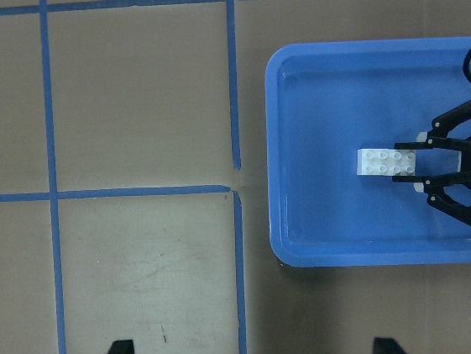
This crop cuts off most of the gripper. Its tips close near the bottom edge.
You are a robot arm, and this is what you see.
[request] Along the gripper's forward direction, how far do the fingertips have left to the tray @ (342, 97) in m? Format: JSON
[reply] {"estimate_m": 0.346}
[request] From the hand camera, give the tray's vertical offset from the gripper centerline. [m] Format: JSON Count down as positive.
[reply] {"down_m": -0.155}
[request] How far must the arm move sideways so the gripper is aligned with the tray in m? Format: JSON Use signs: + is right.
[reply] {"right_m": 0.134}
